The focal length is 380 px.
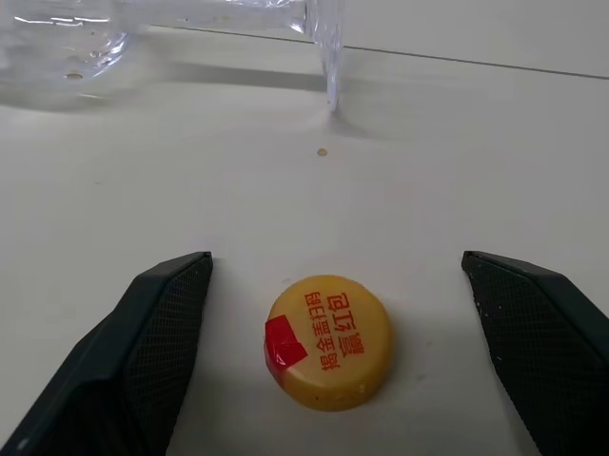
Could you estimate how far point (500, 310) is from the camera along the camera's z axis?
0.268 feet

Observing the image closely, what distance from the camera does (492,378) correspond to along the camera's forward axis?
9.0cm

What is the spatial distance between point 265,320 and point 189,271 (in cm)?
2.8

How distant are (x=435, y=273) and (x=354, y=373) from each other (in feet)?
0.14

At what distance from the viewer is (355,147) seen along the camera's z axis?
144 millimetres

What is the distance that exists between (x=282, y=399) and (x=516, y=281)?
58 mm

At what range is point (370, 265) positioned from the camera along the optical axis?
109mm

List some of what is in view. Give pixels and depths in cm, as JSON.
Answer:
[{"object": "cap", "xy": [328, 342], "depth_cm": 8.4}]

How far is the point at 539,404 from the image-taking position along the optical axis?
7.0cm

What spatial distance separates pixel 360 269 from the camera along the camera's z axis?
0.11 meters

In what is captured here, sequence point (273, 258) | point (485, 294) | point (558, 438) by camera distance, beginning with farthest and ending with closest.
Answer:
point (273, 258), point (485, 294), point (558, 438)

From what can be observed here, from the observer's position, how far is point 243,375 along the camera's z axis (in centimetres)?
9.1

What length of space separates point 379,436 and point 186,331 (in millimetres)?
49

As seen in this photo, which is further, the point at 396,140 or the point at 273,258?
the point at 396,140

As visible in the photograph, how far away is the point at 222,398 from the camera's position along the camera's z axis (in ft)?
0.28

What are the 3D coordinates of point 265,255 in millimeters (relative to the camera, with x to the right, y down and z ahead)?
(-10, 9, 111)

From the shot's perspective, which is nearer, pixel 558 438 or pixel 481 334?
pixel 558 438

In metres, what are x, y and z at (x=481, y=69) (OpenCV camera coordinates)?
(0.089, -0.077, 0.182)
